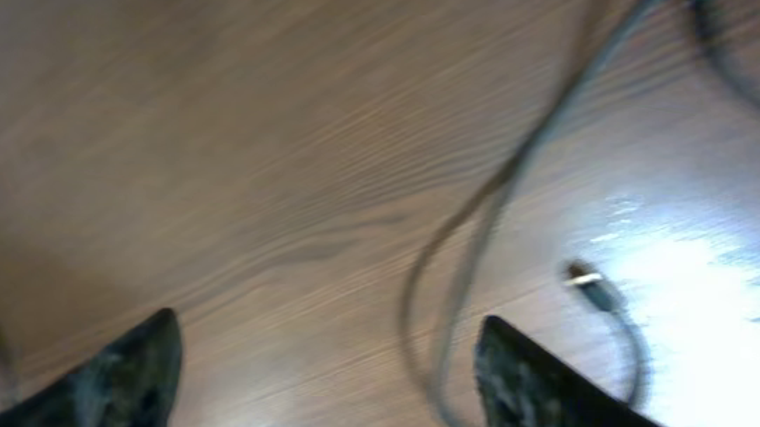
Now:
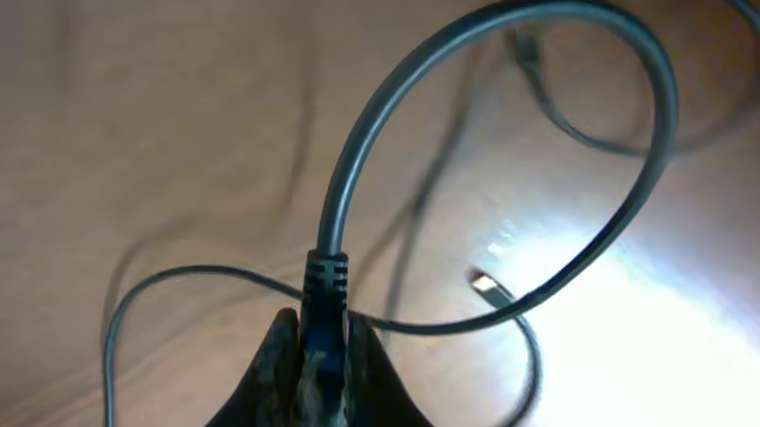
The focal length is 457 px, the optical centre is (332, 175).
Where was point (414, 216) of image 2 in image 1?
[502, 188]
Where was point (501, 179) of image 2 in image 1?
[625, 153]
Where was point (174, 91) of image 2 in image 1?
[230, 23]
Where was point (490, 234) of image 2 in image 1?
[599, 220]
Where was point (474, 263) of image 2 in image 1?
[573, 253]
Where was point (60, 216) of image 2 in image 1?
[115, 155]
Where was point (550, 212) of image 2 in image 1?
[688, 200]
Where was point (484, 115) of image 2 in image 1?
[614, 67]
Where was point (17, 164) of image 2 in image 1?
[73, 98]
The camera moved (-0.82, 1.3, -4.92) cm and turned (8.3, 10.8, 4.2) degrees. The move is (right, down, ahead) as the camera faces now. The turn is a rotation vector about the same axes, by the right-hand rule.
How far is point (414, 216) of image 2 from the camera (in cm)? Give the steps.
Same point in image 1: (502, 188)
Lens distortion: small
With the camera's turn undone = (502, 188) rotated by (-8.3, -10.8, -4.2) degrees = (414, 244)
Parallax in y = 244 - 216 = 28 px
Pixels from centre = 244 - 175 = 69 px
Depth = (focal length · move down - pixels from centre · move ahead) / parallax = (457 · 1.3 - 69 · (-4.92)) / 28 = (594.1 - (-339.48)) / 28 = 933.58 / 28 = 33.3 cm
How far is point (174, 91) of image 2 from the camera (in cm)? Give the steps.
Same point in image 1: (230, 23)
Lens distortion: small
With the camera's turn undone = (230, 23) rotated by (-8.3, -10.8, -4.2) degrees = (131, 98)
Parallax in x = 131 - 174 = -43 px
Pixels from centre = 131 - 332 = -201 px
Depth = (focal length · move right - pixels from centre · move ahead) / parallax = (457 · (-0.82) - (-201) · (-4.92)) / (-43) = (-374.74 - 988.92) / (-43) = -1363.66 / (-43) = 31.7 cm
